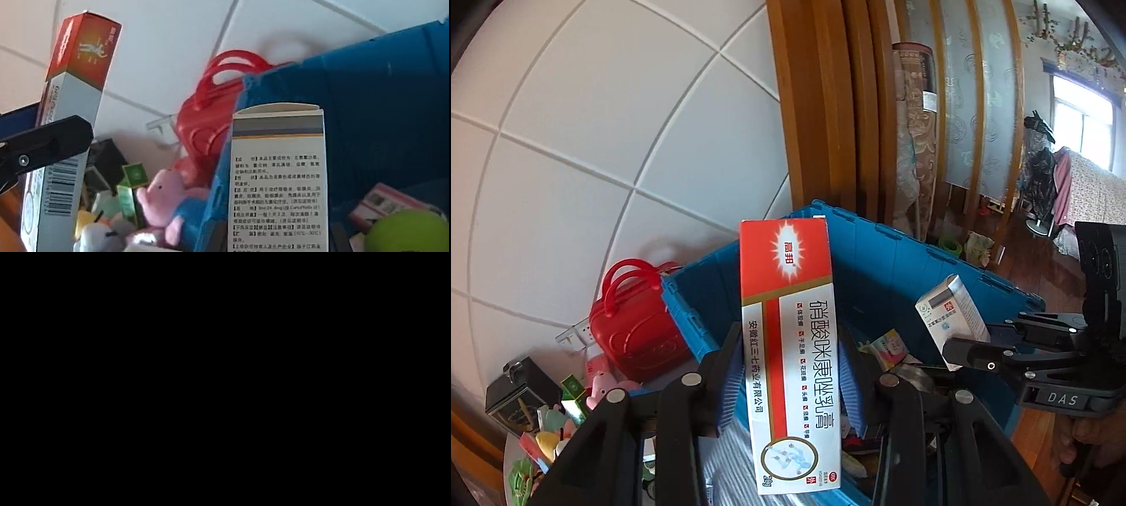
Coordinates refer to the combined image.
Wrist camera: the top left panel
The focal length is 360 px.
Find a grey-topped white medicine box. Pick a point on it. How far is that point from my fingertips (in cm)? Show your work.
Where the fingertips would meet: pixel (281, 239), depth ~ 12.9 cm
Grey-topped white medicine box: pixel (279, 207), depth ~ 10.7 cm
Ahead = object depth - fingertip depth = 10.7 - 12.9 = -2.2 cm
Right of the fingertips ~ -0.1 cm
Down from the fingertips ~ -1.6 cm
Straight-line distance = sqrt(ahead**2 + right**2 + down**2) = sqrt((-2.2)**2 + (-0.1)**2 + (-1.6)**2) = 2.7 cm
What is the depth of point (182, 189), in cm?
68.7
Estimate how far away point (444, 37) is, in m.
0.488
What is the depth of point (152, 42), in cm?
76.5
